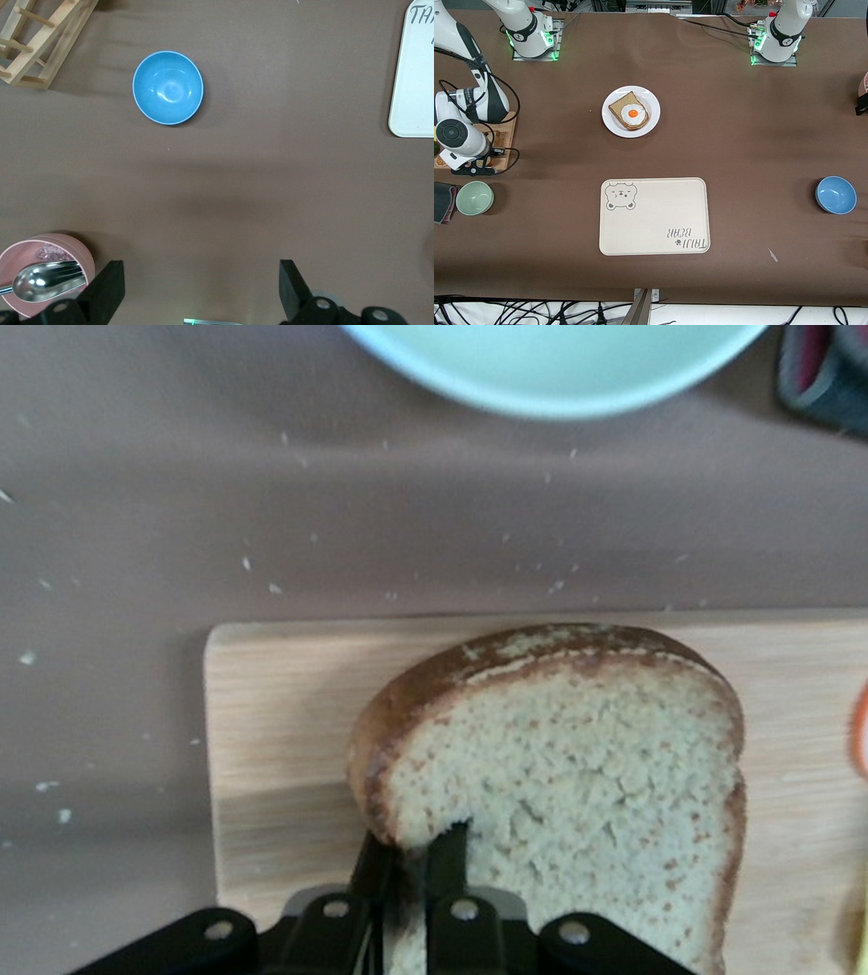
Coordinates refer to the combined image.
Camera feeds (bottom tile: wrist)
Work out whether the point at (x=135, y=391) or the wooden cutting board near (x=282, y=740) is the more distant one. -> wooden cutting board near (x=282, y=740)
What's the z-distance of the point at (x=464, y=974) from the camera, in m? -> 0.096
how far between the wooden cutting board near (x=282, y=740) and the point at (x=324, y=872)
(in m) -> 0.043
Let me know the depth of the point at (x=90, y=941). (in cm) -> 19.6
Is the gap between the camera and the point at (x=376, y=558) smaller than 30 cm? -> Yep
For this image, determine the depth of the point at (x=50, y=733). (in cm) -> 17.2
